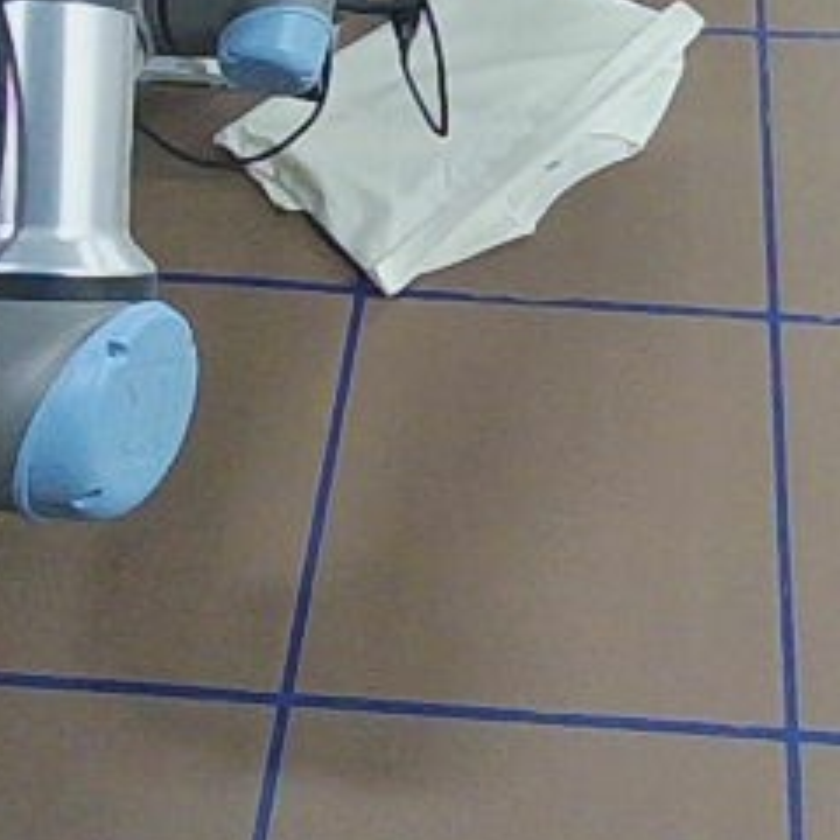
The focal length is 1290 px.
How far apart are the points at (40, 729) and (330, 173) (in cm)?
58.2
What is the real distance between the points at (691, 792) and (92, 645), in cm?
48.8
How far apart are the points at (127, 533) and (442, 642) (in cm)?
28.7
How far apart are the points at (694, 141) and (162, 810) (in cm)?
81.9
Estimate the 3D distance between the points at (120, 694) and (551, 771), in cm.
34.5
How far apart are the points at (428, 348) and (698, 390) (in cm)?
25.4
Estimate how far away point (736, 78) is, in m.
1.416
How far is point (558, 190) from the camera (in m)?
1.318
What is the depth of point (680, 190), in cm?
132.2
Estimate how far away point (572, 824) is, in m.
0.966
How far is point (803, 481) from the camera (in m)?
1.133
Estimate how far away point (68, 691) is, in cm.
102.3
